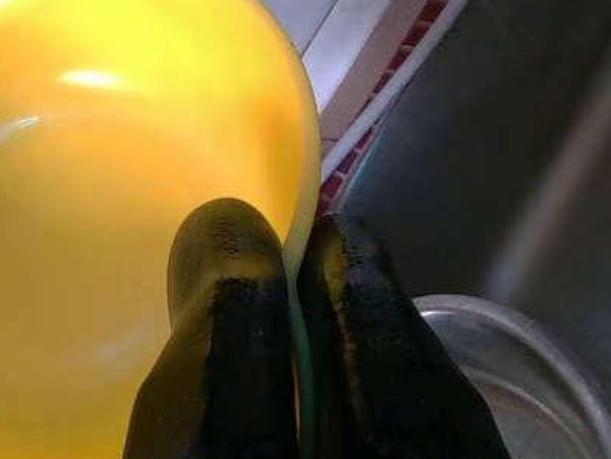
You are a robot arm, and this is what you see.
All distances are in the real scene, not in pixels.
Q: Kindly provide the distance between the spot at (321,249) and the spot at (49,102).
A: 4 inches
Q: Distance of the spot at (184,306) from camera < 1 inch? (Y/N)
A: N
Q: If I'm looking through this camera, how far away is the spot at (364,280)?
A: 3 inches
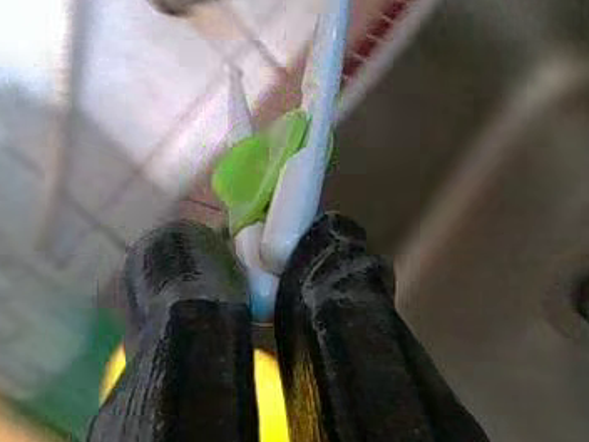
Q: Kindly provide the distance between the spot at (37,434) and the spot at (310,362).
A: 11 inches
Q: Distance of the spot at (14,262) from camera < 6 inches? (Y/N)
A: N
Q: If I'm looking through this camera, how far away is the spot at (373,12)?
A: 21 inches
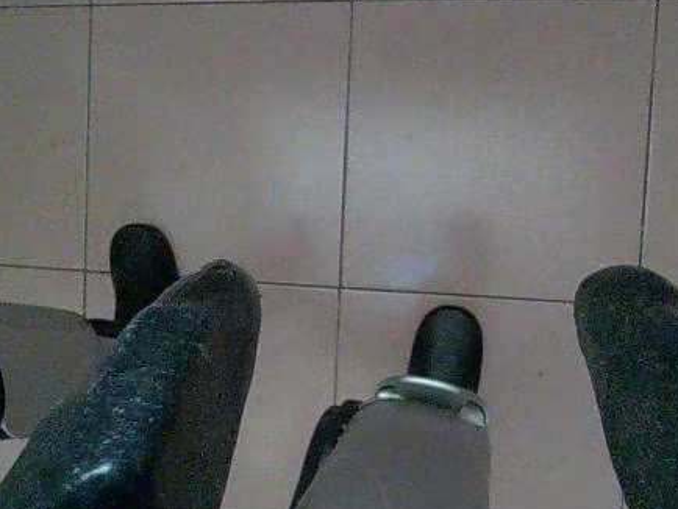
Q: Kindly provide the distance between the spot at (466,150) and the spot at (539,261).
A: 5 inches
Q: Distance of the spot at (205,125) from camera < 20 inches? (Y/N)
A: N
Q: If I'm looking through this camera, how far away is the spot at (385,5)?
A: 25 inches
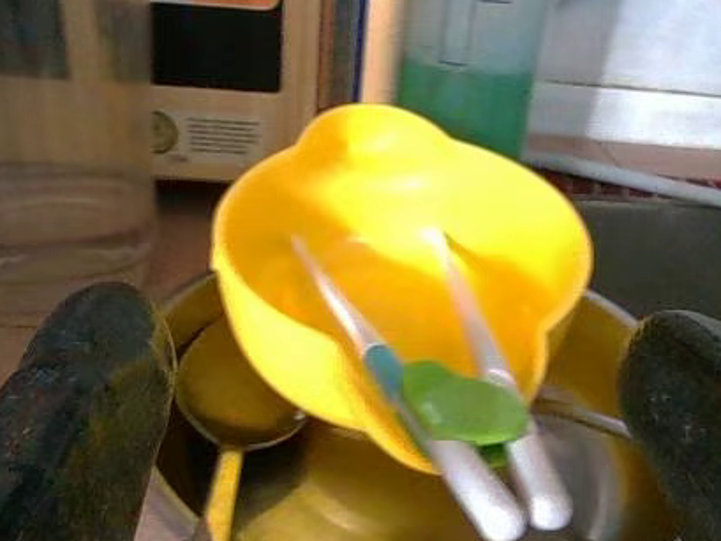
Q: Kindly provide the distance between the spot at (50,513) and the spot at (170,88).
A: 10 inches
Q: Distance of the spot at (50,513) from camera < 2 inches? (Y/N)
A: N
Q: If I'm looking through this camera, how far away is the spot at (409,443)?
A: 6 inches
